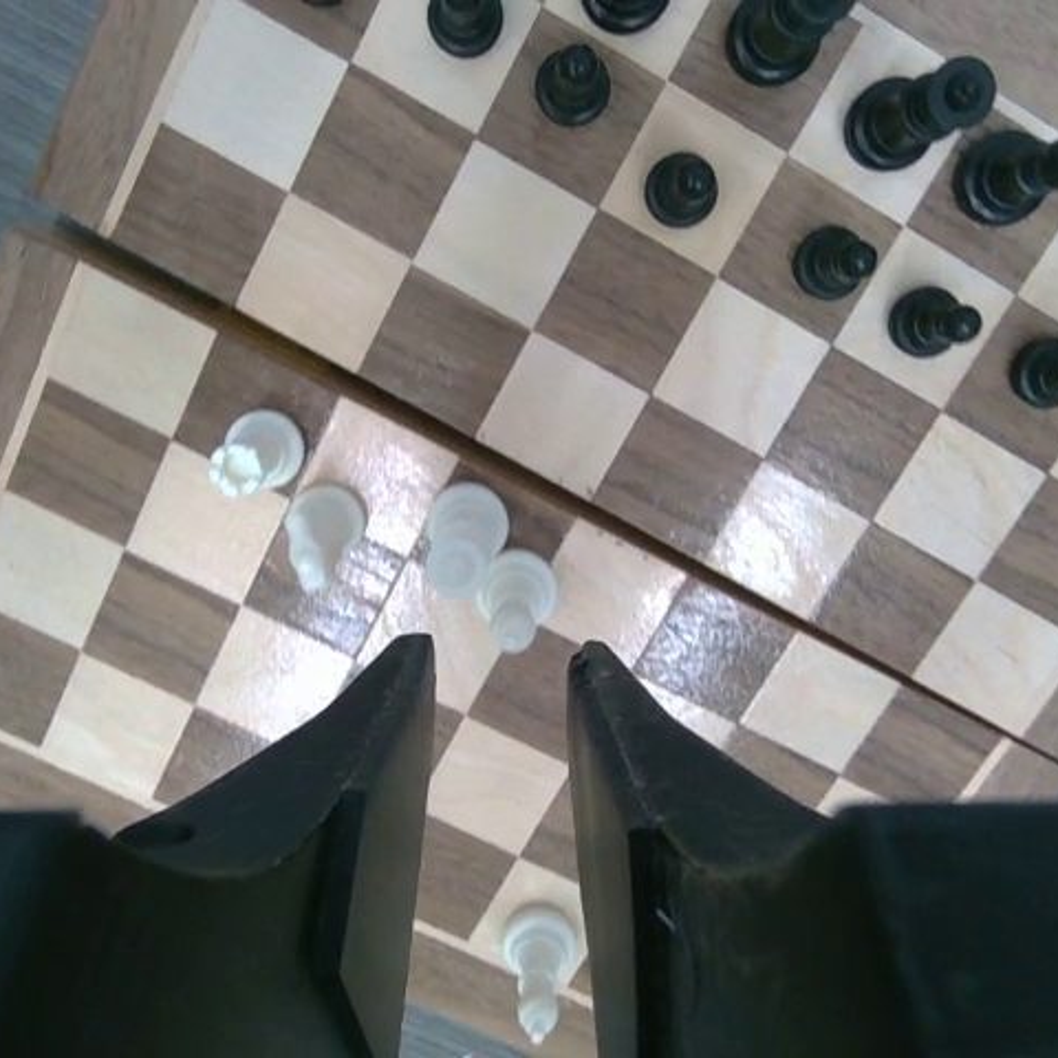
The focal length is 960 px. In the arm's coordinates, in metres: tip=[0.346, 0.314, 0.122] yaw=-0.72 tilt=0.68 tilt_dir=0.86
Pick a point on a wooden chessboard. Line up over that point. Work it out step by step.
Wooden chessboard: at (333, 170)
Going straight down, the gripper lands at: (498, 556)
Gap right in the picture ≈ -0.036 m
Gap up in the picture ≈ 0.085 m
Picture right, in the arm's axes = (cos(yaw), sin(yaw)) = (cos(-0.72), sin(-0.72)) = (0.752, -0.659)
Picture up, in the arm's axes = (-sin(yaw), cos(yaw)) = (0.659, 0.752)
Move = gap right × picture right + gap up × picture up = -0.036 × (0.752, -0.659) + 0.085 × (0.659, 0.752) = (0.029, 0.088) m
Goal = tip + move = (0.346, 0.314) + (0.029, 0.088) = (0.375, 0.402) m
Distance to move = √(0.029² + 0.088²) = 0.093 m
Lined up before the move (within 0.02 m)? 0.093 ≥ 0.02, so no
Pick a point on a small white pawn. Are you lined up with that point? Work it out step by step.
Small white pawn: at (254, 463)
Going straight down, the gripper lands at: (498, 556)
Gap right in the picture ≈ -0.049 m
Gap up in the picture ≈ 0.024 m
Picture right, in the arm's axes = (cos(yaw), sin(yaw)) = (cos(-0.72), sin(-0.72)) = (0.752, -0.659)
Picture up, in the arm's axes = (-sin(yaw), cos(yaw)) = (0.659, 0.752)
Move = gap right × picture right + gap up × picture up = -0.049 × (0.752, -0.659) + 0.024 × (0.659, 0.752) = (-0.021, 0.050) m
Goal = tip + move = (0.346, 0.314) + (-0.021, 0.050) = (0.325, 0.364) m
Distance to move = √((-0.021)² + 0.050²) = 0.054 m
Lined up (within 0.02 m)? 0.054 ≥ 0.02, so no
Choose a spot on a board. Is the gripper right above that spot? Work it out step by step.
Board: at (100, 649)
Going straight down, the gripper lands at: (498, 556)
Gap right in the picture ≈ -0.099 m
Gap up in the picture ≈ -0.025 m
Picture right, in the arm's axes = (cos(yaw), sin(yaw)) = (cos(-0.72), sin(-0.72)) = (0.752, -0.659)
Picture up, in the arm's axes = (-sin(yaw), cos(yaw)) = (0.659, 0.752)
Move = gap right × picture right + gap up × picture up = -0.099 × (0.752, -0.659) + (-0.025) × (0.659, 0.752) = (-0.091, 0.046) m
Goal = tip + move = (0.346, 0.314) + (-0.091, 0.046) = (0.255, 0.360) m
Distance to move = √((-0.091)² + 0.046²) = 0.102 m
Lined up (within 0.02 m)? 0.102 ≥ 0.02, so no
